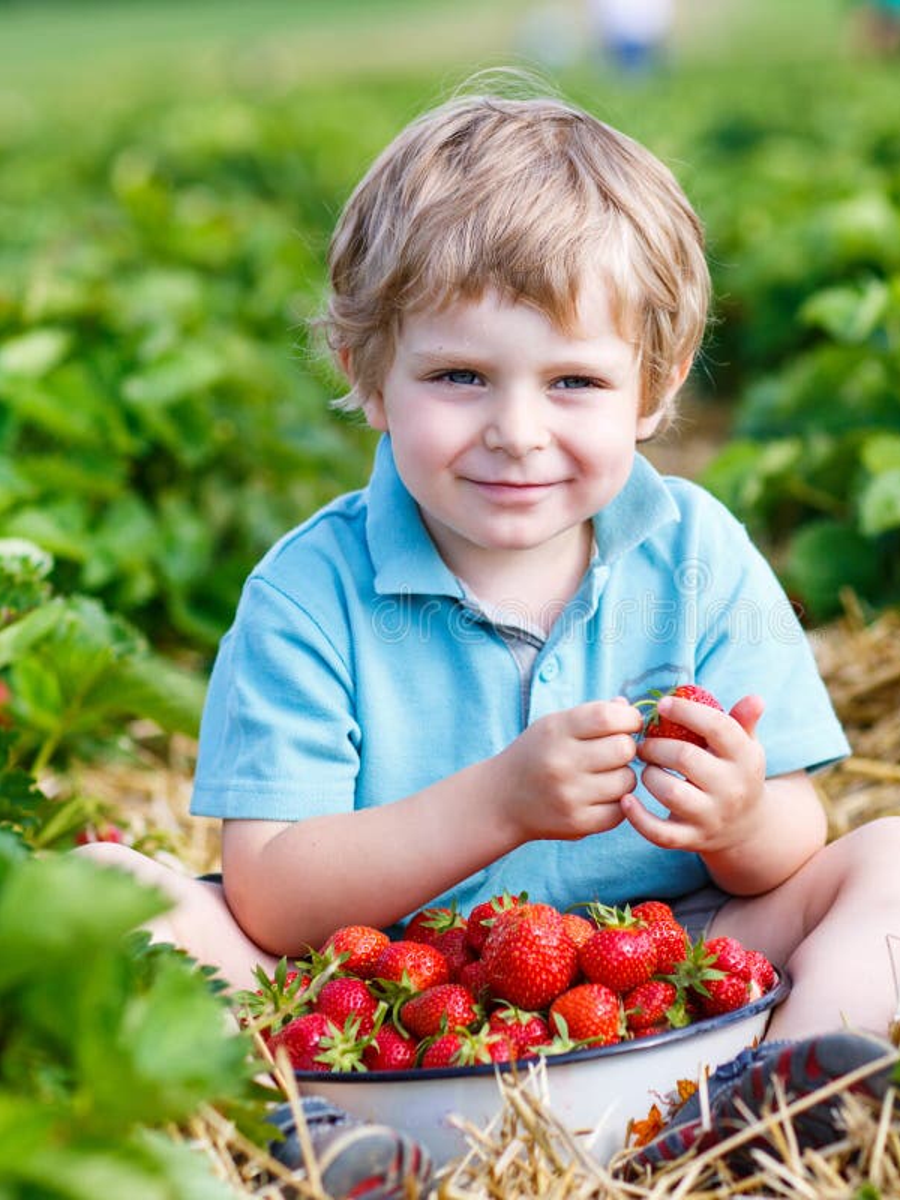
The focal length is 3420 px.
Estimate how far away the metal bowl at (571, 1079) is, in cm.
136.9
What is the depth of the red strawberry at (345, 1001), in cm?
139.4
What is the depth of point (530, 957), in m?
1.379
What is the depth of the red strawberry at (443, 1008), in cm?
137.8
